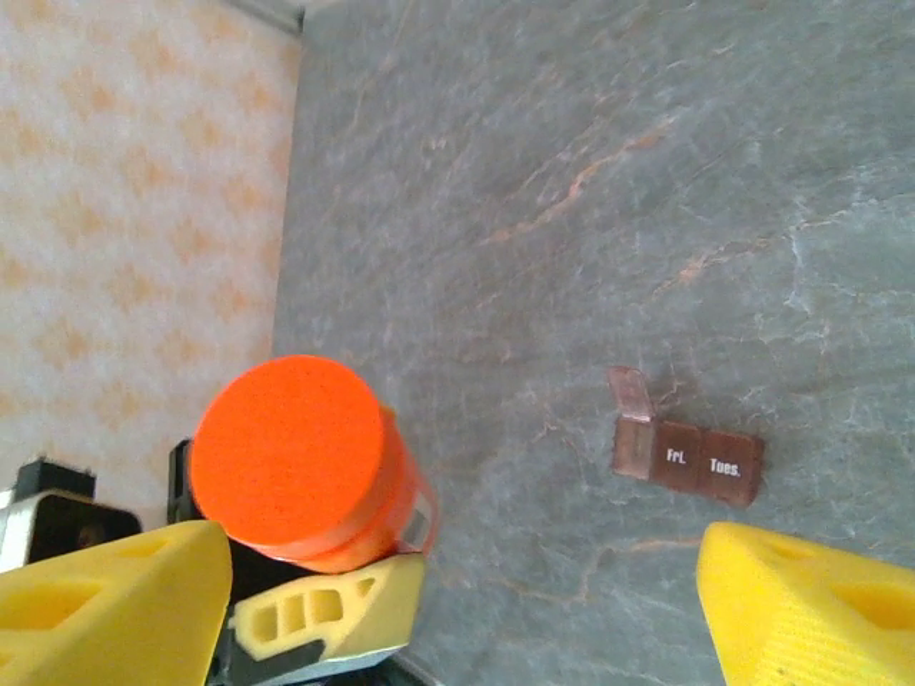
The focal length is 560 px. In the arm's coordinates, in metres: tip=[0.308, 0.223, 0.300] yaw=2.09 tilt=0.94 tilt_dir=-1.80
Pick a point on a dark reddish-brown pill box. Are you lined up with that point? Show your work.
Dark reddish-brown pill box: pixel (688, 458)
Spot straight below the gripper: (844, 451)
Offset right in the image ≈ -0.074 m
Offset up in the image ≈ -0.006 m
Image right, in the arm's axes = (cos(yaw), sin(yaw)) = (cos(2.09), sin(2.09)) = (-0.496, 0.868)
Image up, in the arm's axes = (-sin(yaw), cos(yaw)) = (-0.868, -0.496)
Move = offset right × image right + offset up × image up = -0.074 × (-0.496, 0.868) + (-0.006) × (-0.868, -0.496) = (0.042, -0.061) m
New position = tip + move = (0.308, 0.223) + (0.042, -0.061) = (0.350, 0.162) m
Distance to move = √(0.042² + (-0.061)²) = 0.074 m
Lined up (within 0.02 m)? 0.074 ≥ 0.02, so no
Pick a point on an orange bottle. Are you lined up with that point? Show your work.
Orange bottle: pixel (306, 472)
Spot straight below the gripper: (844, 451)
Offset right in the image ≈ -0.060 m
Offset up in the image ≈ 0.008 m (measured in the arm's xy plane; from this camera angle, the point appears below the landing spot)
Image right, in the arm's axes = (cos(yaw), sin(yaw)) = (cos(2.09), sin(2.09)) = (-0.496, 0.868)
Image up, in the arm's axes = (-sin(yaw), cos(yaw)) = (-0.868, -0.496)
Move = offset right × image right + offset up × image up = -0.060 × (-0.496, 0.868) + 0.008 × (-0.868, -0.496) = (0.023, -0.056) m
New position = tip + move = (0.308, 0.223) + (0.023, -0.056) = (0.331, 0.167) m
Distance to move = √(0.023² + (-0.056)²) = 0.061 m
Lined up (within 0.02 m)? 0.061 ≥ 0.02, so no
